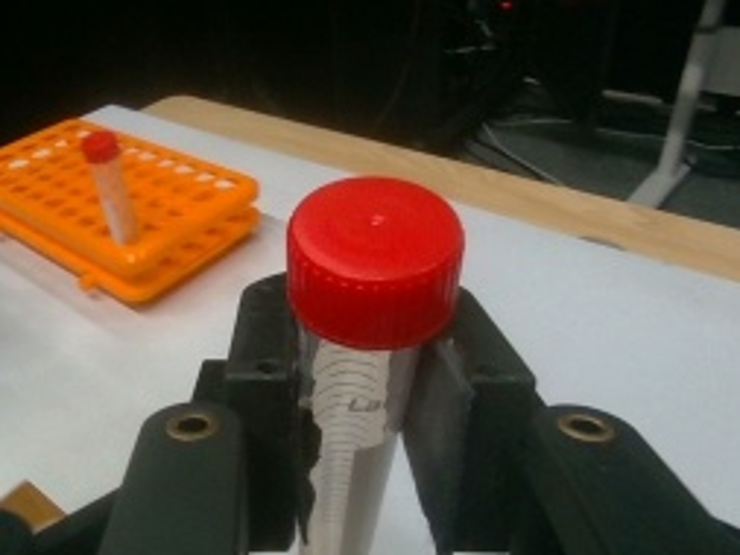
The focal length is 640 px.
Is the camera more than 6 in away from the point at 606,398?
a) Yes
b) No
a)
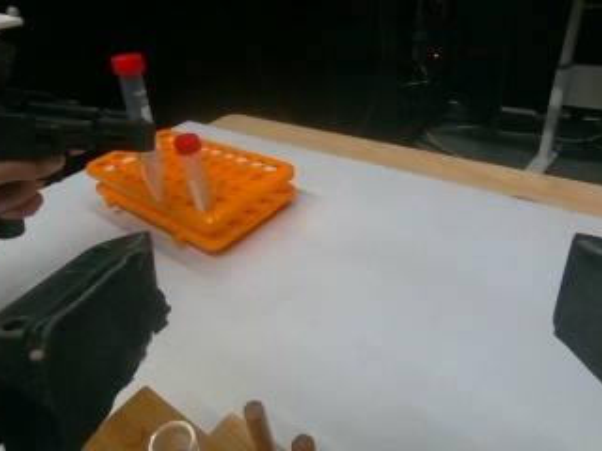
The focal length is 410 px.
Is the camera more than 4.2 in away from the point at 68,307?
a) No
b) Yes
a)
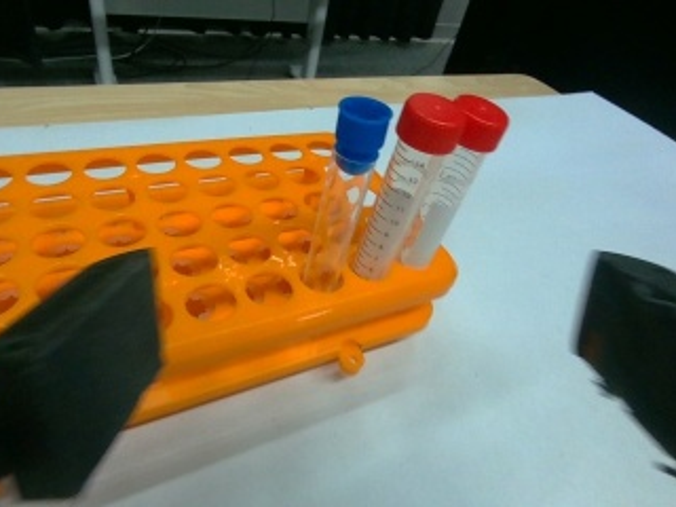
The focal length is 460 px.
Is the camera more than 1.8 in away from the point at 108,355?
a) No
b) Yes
b)
